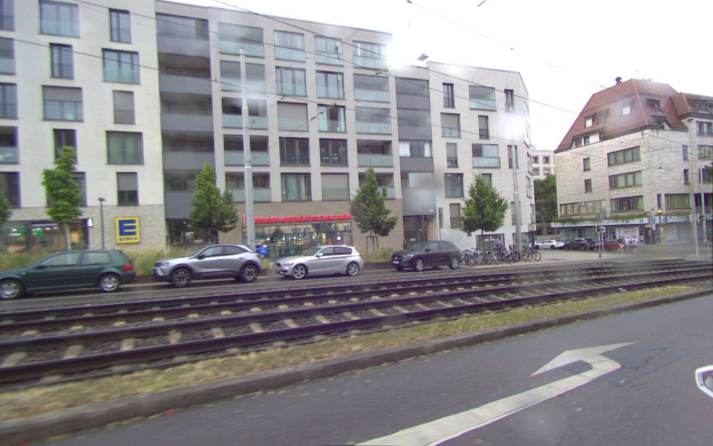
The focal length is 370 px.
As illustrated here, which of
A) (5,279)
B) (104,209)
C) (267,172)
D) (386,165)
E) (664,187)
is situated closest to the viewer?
(5,279)

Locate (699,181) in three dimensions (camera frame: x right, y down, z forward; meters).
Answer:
(46.84, -5.86, 50.25)

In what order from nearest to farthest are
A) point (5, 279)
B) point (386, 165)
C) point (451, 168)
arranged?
point (5, 279)
point (386, 165)
point (451, 168)

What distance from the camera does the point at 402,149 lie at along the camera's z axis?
34.7m

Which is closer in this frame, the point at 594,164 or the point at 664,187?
the point at 664,187

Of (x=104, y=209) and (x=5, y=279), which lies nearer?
(x=5, y=279)

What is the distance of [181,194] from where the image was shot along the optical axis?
27.8 metres

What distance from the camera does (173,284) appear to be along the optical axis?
13.4m

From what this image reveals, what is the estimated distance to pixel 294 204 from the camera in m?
30.6

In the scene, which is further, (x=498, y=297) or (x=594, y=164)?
(x=594, y=164)

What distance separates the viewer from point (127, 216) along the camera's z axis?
26275 mm

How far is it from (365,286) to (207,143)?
2459 cm

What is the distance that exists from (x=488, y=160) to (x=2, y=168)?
39.4 metres

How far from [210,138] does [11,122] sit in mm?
12378

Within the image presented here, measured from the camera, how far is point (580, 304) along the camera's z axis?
7.16 m

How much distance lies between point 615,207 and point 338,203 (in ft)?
139

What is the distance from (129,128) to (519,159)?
118 feet

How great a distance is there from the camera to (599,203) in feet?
193

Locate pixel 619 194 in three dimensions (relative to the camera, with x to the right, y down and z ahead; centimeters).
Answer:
(3868, -441, 5442)

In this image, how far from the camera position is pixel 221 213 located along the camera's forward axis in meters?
21.1

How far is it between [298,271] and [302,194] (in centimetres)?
1581

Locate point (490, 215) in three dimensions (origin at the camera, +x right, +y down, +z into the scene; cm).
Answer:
(972, -70, 2711)

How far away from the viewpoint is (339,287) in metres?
11.4
